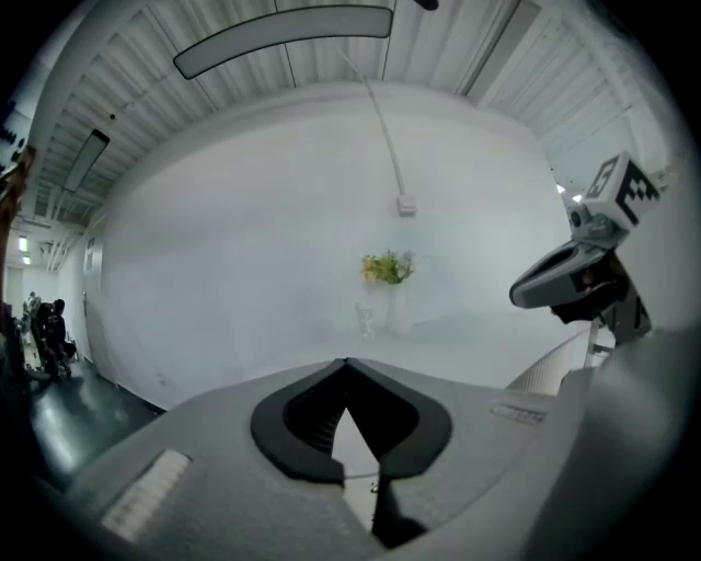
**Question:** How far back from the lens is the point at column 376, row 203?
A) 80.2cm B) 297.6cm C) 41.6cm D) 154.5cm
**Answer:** A) 80.2cm

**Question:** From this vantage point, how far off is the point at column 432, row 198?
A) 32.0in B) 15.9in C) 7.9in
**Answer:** A) 32.0in

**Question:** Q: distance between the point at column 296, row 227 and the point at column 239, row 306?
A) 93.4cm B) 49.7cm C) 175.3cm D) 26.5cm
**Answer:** B) 49.7cm

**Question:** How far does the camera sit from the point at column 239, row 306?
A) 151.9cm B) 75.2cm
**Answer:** B) 75.2cm

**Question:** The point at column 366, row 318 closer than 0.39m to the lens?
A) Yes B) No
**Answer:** B) No

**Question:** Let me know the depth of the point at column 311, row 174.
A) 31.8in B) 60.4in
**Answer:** A) 31.8in

